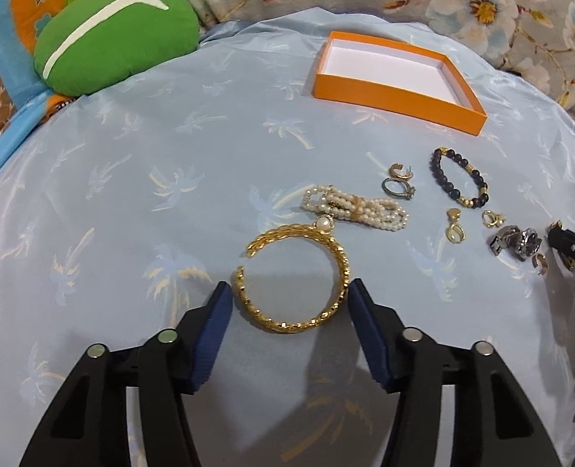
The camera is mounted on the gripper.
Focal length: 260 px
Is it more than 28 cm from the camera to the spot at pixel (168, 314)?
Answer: no
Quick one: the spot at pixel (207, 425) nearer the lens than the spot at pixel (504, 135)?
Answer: yes
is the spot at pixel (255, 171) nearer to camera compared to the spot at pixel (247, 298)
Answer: no
